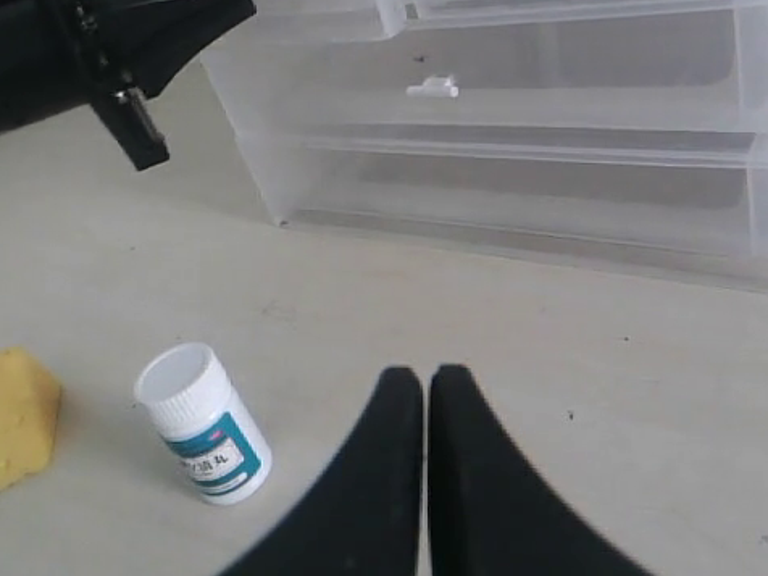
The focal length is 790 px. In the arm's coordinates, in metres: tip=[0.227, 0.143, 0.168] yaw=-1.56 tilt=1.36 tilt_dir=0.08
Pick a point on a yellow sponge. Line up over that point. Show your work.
Yellow sponge: pixel (12, 415)
Going straight down, the gripper lands: below the picture
Offset right in the picture ≈ -0.280 m
Offset up in the picture ≈ 0.221 m
Picture right, in the arm's axes = (cos(yaw), sin(yaw)) = (cos(-1.56), sin(-1.56)) = (0.011, -1.000)
Picture up, in the arm's axes = (-sin(yaw), cos(yaw)) = (1.000, 0.011)
Move = offset right × picture right + offset up × picture up = -0.280 × (0.011, -1.000) + 0.221 × (1.000, 0.011) = (0.218, 0.282) m
Target = tip + move = (0.227, 0.143) + (0.218, 0.282) = (0.445, 0.425) m
Length of the move = √(0.218² + 0.282²) = 0.356 m
Already lined up (within 0.02 m)? 0.356 ≥ 0.02, so no
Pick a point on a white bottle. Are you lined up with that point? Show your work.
White bottle: pixel (204, 425)
Going straight down, the gripper lands: below the picture
Offset right in the picture ≈ -0.139 m
Offset up in the picture ≈ 0.154 m
Picture right, in the arm's axes = (cos(yaw), sin(yaw)) = (cos(-1.56), sin(-1.56)) = (0.011, -1.000)
Picture up, in the arm's axes = (-sin(yaw), cos(yaw)) = (1.000, 0.011)
Move = offset right × picture right + offset up × picture up = -0.139 × (0.011, -1.000) + 0.154 × (1.000, 0.011) = (0.152, 0.141) m
Target = tip + move = (0.227, 0.143) + (0.152, 0.141) = (0.379, 0.284) m
Length of the move = √(0.152² + 0.141²) = 0.207 m
Lined up (within 0.02 m)? 0.207 ≥ 0.02, so no
